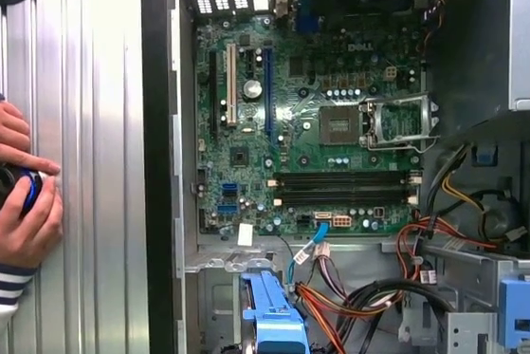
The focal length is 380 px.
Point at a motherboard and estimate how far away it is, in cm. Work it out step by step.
Position in the image: (294, 154)
Edge pixels: (310, 20), (310, 232)
Span in pixels = 232 - 20 = 212 px
Actual span ~ 22.1 cm
Distance from the camera = focal length * actual span / span in pixels = 380 * 22.1 / 212 = 39.6 cm
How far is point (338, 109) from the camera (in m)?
0.41
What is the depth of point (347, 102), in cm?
40.8
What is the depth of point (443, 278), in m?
0.35
